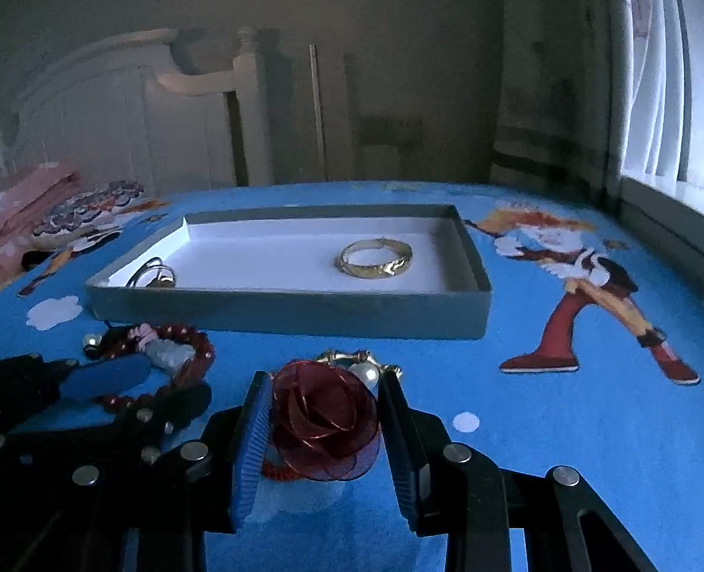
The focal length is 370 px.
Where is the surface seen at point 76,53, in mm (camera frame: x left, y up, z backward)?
(1019, 901, -878)

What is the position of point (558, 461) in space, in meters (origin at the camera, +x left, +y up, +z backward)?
(-0.094, -0.077, -0.132)

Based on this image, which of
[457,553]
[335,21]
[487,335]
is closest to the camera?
[457,553]

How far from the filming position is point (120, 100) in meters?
0.98

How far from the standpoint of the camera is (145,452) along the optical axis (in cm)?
9.5

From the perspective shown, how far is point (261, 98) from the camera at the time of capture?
0.95 metres

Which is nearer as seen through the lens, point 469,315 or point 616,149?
point 469,315

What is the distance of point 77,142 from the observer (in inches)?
41.48

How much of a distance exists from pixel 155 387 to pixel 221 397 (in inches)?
1.74

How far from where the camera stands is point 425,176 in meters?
1.02

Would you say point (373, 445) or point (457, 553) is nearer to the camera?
point (457, 553)

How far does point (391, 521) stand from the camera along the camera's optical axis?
0.388 feet

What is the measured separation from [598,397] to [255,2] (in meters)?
1.21

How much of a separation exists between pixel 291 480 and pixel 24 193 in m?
1.38

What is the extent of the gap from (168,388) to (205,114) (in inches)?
41.83

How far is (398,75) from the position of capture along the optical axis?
903mm

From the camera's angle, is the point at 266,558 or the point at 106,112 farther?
the point at 106,112

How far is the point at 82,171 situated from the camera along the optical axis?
43.56 inches

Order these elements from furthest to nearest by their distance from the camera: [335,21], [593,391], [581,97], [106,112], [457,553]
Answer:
[106,112] > [335,21] > [581,97] > [593,391] > [457,553]

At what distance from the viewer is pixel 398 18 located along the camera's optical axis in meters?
0.82

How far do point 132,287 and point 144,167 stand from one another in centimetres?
111.5

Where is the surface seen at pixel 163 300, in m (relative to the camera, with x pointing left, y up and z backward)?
(0.128, -0.009, -0.228)

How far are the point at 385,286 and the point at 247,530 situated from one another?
198 millimetres
